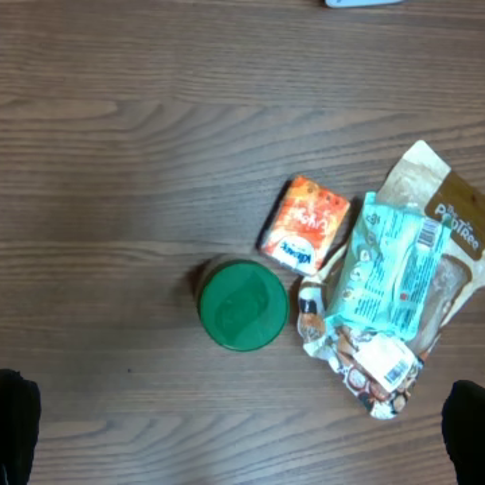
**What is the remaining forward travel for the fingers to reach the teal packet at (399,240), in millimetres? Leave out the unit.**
265

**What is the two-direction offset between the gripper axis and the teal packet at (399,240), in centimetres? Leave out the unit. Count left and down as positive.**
(-13.8, 8.9)

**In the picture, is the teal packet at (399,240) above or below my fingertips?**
above

